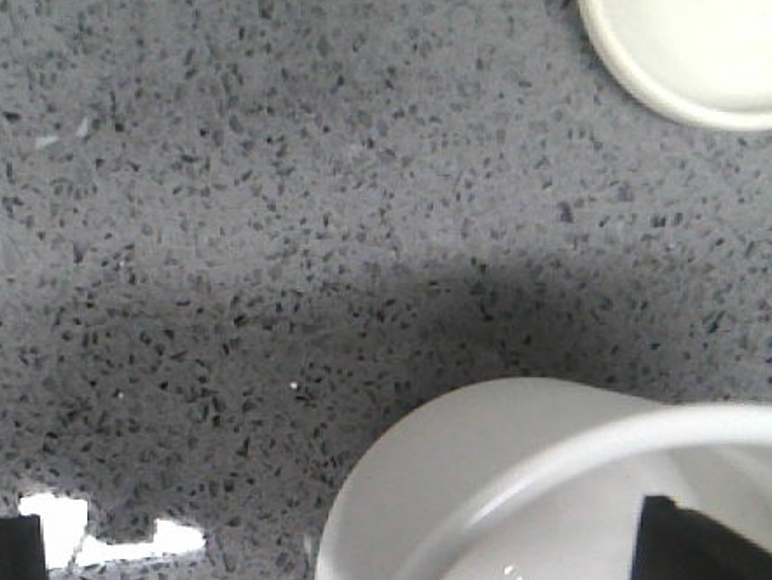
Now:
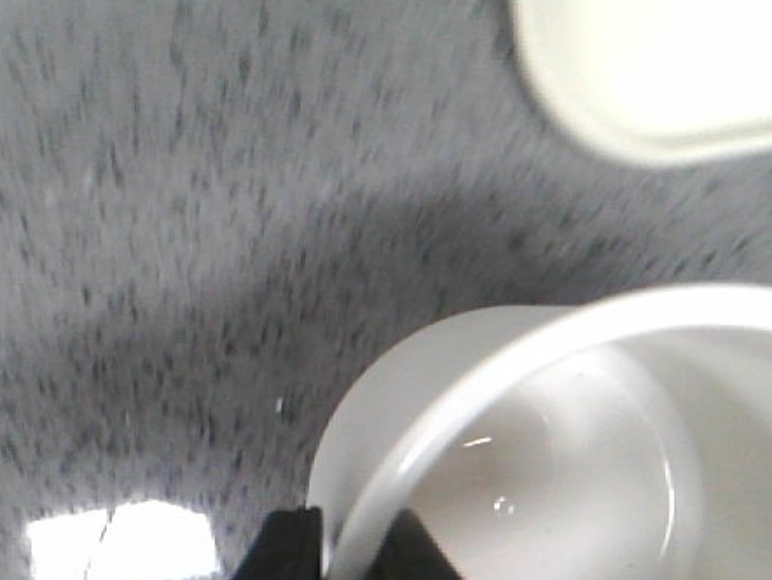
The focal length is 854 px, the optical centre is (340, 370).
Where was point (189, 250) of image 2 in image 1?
[196, 211]
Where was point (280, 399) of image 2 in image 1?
[295, 379]
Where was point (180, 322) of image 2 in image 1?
[184, 290]
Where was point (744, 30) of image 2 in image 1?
out of view
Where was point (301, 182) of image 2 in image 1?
[324, 139]
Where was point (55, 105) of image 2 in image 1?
[49, 40]
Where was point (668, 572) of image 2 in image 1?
out of view
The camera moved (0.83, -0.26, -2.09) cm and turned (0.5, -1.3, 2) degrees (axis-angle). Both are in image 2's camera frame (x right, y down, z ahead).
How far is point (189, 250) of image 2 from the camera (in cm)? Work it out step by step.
Same point in image 1: (196, 211)
Lens distortion: small
Without the rotation = (196, 211) rotated by (-0.5, 1.3, -2) degrees = (211, 224)
Shift in y = 224 − 250 = -26 px
Pixels from centre = 224 − 370 = -146 px
Depth = (focal length × move down − pixels from centre × move ahead) / shift = (854 × (-0.26) − (-146) × (-2.09)) / (-26) = (-222.04 − 305.14) / (-26) = -527.18 / (-26) = 20.3 cm
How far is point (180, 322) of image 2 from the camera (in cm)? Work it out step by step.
Same point in image 1: (184, 290)
Lens distortion: small
Without the rotation = (184, 290) rotated by (-0.5, 1.3, -2) degrees = (201, 303)
Shift in x = 201 − 180 = 21 px
Pixels from centre = 201 − 340 = -139 px
Depth = (focal length × move right − pixels from centre × move ahead) / shift = (854 × 0.83 − (-139) × (-2.09)) / 21 = (708.82 − 290.51) / 21 = 418.31 / 21 = 19.9 cm
